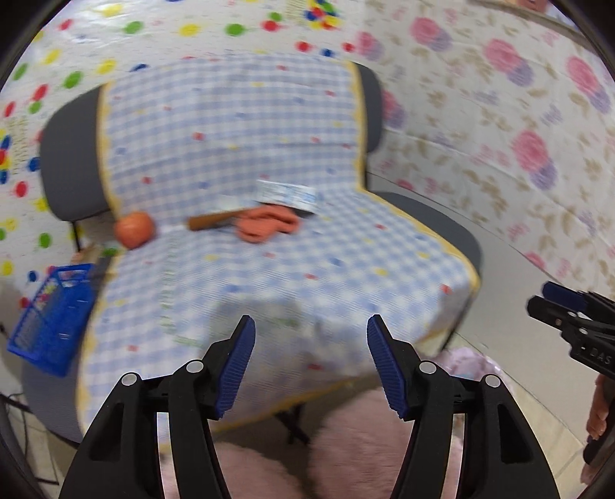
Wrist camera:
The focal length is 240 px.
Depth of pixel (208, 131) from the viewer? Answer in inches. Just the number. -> 14.3
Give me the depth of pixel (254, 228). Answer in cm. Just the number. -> 33.7
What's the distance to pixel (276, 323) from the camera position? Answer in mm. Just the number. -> 227
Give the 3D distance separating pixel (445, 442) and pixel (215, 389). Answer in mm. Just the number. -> 72
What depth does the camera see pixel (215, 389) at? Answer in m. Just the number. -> 0.067
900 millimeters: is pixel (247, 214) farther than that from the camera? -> no
